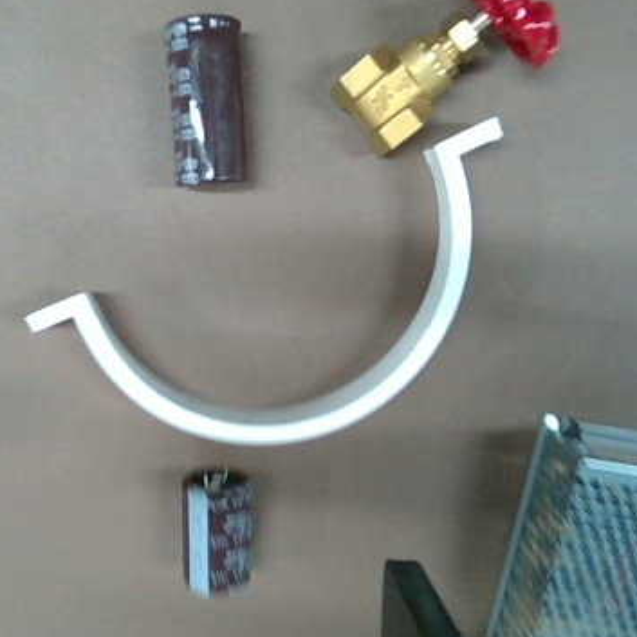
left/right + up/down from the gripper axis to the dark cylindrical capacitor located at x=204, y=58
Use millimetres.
Go 4 millimetres right and 155 millimetres up.
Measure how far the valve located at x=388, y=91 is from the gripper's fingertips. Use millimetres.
Looks like 193 millimetres.
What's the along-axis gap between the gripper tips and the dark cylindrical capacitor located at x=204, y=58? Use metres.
That'd be 0.108 metres.
